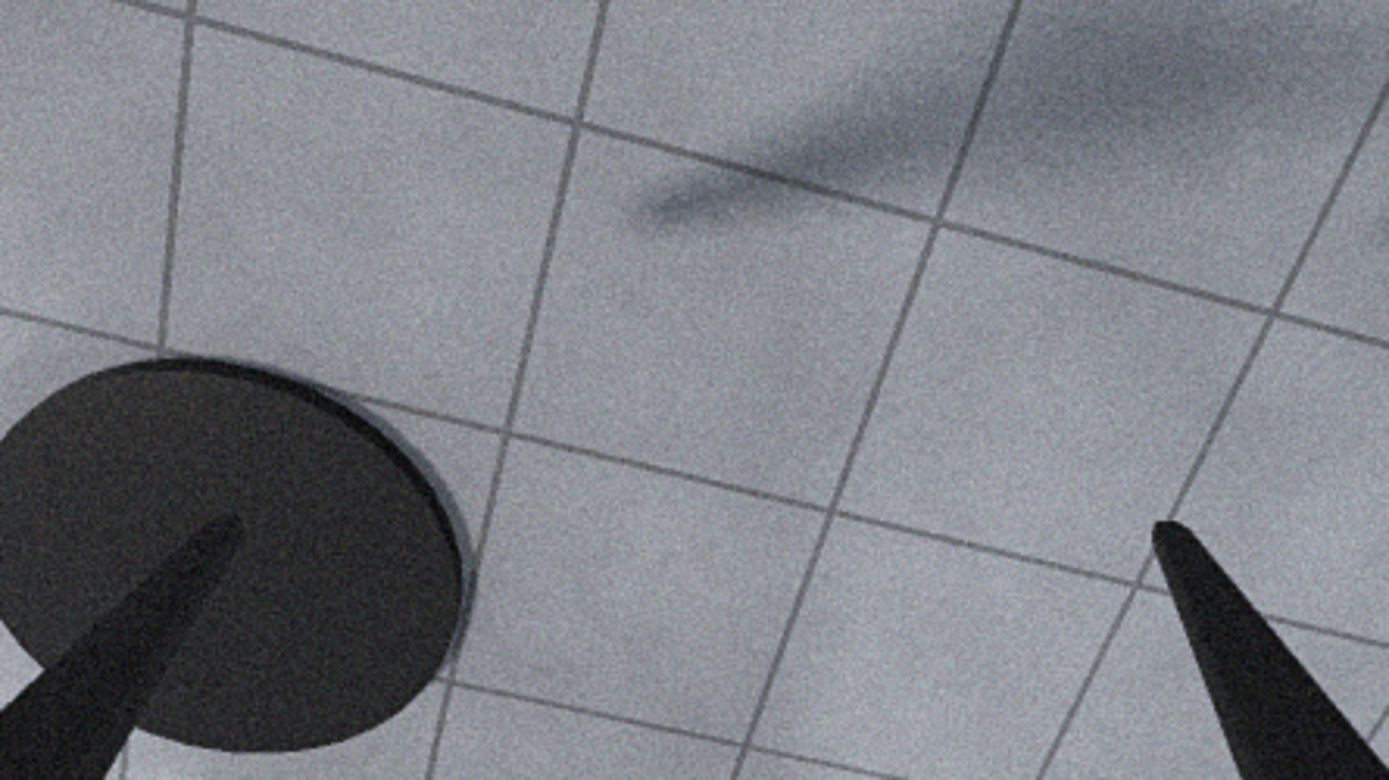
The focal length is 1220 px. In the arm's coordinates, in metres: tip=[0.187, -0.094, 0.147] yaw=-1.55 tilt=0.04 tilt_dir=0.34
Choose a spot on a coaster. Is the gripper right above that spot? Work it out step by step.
Coaster: at (304, 575)
Where the gripper would land: (731, 299)
Gap right in the image ≈ -0.077 m
Gap up in the image ≈ -0.054 m
Image right, in the arm's axes = (cos(yaw), sin(yaw)) = (cos(-1.55), sin(-1.55)) = (0.021, -1.000)
Image up, in the arm's axes = (-sin(yaw), cos(yaw)) = (1.000, 0.021)
Move = gap right · image right + gap up · image up = -0.077 · (0.021, -1.000) + (-0.054) · (1.000, 0.021) = (-0.056, 0.076) m
New position = tip + move = (0.187, -0.094) + (-0.056, 0.076) = (0.131, -0.018) m
Length of the move = √((-0.056)² + 0.076²) = 0.094 m
Lined up (within 0.02 m)? 0.094 ≥ 0.02, so no
